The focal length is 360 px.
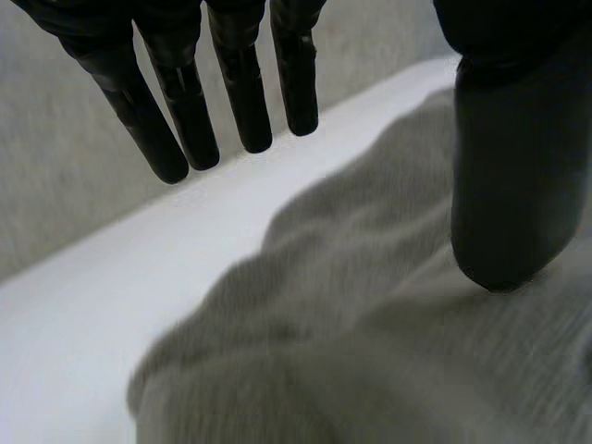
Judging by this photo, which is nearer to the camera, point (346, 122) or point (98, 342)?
point (98, 342)

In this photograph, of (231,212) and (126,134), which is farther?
(126,134)

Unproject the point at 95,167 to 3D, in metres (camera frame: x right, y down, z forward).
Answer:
(-0.329, -0.094, 0.590)

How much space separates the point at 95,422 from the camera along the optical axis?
8.99 inches

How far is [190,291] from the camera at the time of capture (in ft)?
1.064

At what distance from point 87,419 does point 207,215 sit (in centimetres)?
28.5

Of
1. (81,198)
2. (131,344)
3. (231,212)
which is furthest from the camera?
(81,198)

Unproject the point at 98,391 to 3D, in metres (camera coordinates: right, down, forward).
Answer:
(-0.139, 0.117, 0.252)

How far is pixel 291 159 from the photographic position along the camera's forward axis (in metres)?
0.570

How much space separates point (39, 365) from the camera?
30.7 centimetres

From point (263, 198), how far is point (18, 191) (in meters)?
0.385

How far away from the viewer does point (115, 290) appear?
379 mm

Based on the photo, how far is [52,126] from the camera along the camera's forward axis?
0.545 m

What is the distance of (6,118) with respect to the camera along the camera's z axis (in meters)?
0.515

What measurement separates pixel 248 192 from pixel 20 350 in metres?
0.301

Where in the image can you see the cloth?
(370, 324)

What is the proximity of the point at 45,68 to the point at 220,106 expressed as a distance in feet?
0.894

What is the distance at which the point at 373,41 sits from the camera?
33.39 inches
